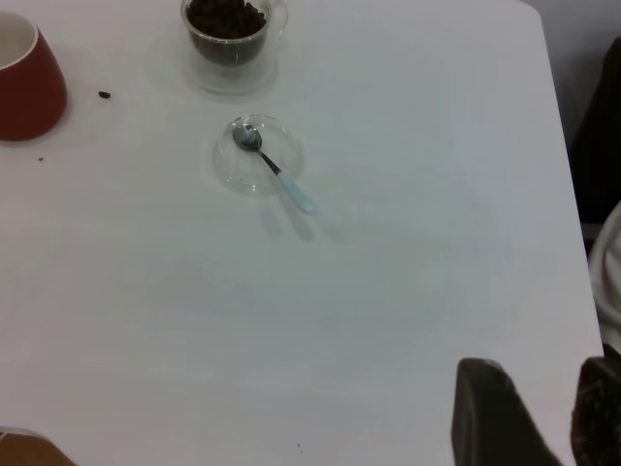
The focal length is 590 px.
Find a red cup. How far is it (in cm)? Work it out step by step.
Location: (33, 89)
Edges: (33, 24), (33, 137)
Apparent size = 137 − 24 = 113 px
True size ≈ 9.8 cm
Distance = focal length × true size / apparent size = 590 × 9.8 / 113 = 51.2 cm
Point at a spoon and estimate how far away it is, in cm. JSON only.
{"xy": [246, 136], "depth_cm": 58.4}
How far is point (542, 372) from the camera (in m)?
0.49
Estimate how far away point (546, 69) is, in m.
0.68
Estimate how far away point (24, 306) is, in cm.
48.3
